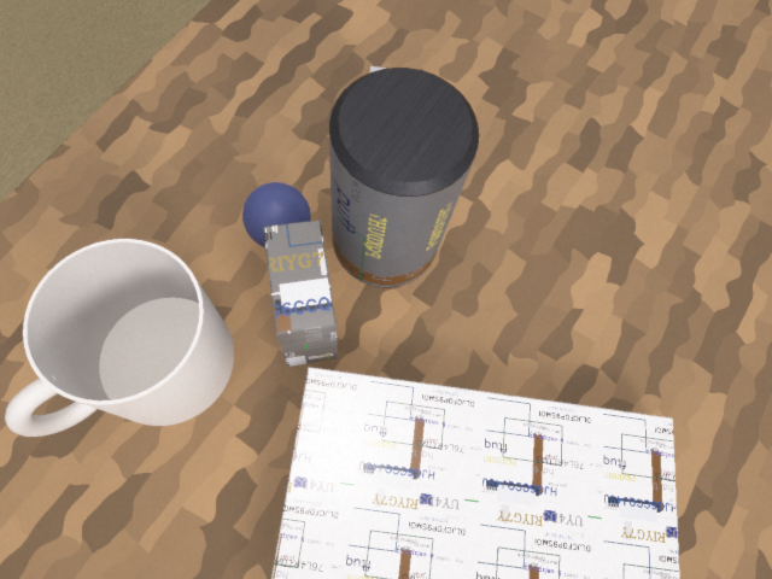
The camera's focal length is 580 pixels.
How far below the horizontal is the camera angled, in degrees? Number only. 70
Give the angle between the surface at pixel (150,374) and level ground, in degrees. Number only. 0
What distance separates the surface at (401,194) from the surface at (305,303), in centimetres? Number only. 7.1
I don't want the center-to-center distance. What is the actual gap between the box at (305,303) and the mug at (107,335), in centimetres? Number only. 3.0
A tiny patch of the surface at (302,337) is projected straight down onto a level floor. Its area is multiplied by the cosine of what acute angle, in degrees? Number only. 90
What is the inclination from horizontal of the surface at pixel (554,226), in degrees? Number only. 0
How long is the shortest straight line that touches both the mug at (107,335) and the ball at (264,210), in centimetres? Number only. 4.4
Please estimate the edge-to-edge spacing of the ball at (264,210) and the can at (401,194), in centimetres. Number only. 1.3
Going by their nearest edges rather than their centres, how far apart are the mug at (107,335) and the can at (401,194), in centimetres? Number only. 7.6
